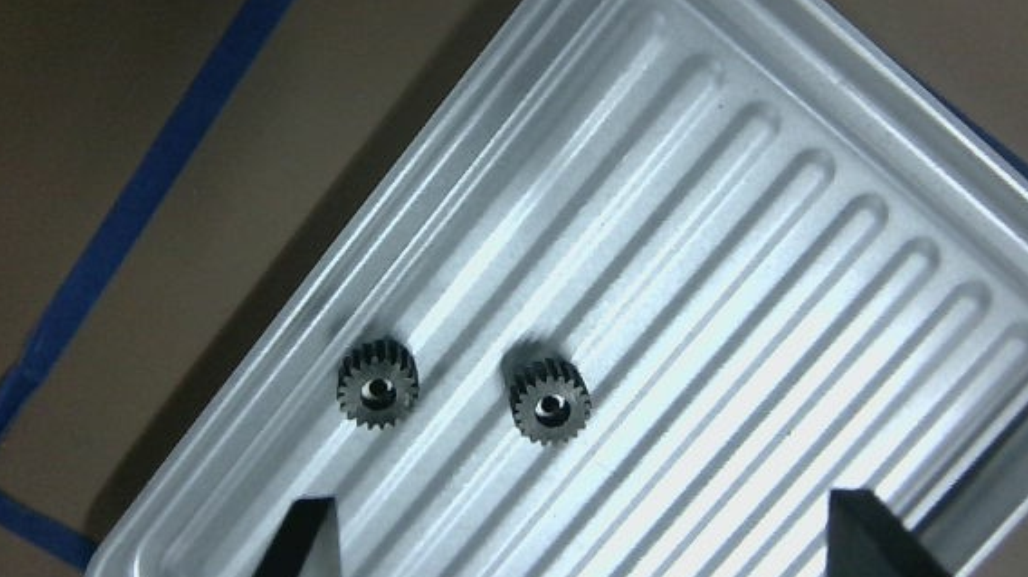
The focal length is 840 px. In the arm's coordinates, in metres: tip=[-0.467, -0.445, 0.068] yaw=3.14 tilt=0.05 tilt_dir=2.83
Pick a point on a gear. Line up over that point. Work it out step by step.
Gear: at (377, 389)
Going straight down, the gripper lands at: (548, 398)
Offset right in the picture ≈ -0.045 m
Offset up in the picture ≈ 0.003 m
Picture right, in the arm's axes = (cos(yaw), sin(yaw)) = (cos(3.14), sin(3.14)) = (-1.000, 0.002)
Picture up, in the arm's axes = (-sin(yaw), cos(yaw)) = (-0.002, -1.000)
Move = offset right × picture right + offset up × picture up = -0.045 × (-1.000, 0.002) + 0.003 × (-0.002, -1.000) = (0.045, -0.003) m
Target = tip + move = (-0.467, -0.445) + (0.045, -0.003) = (-0.422, -0.448) m
Distance to move = √(0.045² + (-0.003)²) = 0.045 m
Lined up already (within 0.02 m)? 0.045 ≥ 0.02, so no
